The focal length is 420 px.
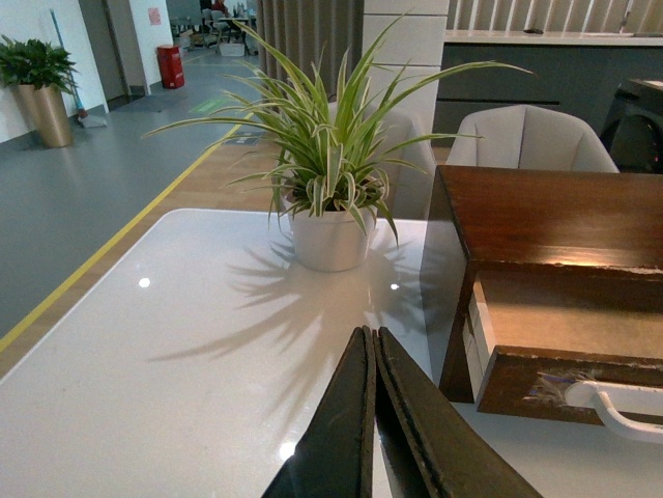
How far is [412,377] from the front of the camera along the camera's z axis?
0.261 feet

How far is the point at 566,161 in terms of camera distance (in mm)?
1092

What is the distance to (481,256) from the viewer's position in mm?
381

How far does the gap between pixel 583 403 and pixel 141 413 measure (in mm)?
449

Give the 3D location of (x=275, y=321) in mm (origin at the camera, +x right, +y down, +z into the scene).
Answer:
(-83, 98, 612)

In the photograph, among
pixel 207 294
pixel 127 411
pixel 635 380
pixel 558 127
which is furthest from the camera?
pixel 558 127

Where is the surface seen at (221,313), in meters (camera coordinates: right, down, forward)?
(-0.166, 0.089, 0.624)

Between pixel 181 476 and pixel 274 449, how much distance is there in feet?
0.309

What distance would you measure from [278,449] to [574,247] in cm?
36.5

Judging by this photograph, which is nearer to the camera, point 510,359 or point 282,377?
point 510,359

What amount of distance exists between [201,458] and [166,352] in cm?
17.4

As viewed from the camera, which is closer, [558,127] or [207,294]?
[207,294]

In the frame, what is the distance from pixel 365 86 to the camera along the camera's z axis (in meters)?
0.674

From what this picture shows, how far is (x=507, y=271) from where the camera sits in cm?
38.1

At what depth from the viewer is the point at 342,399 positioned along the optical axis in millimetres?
73

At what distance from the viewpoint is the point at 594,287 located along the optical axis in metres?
0.382

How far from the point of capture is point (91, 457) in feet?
1.407
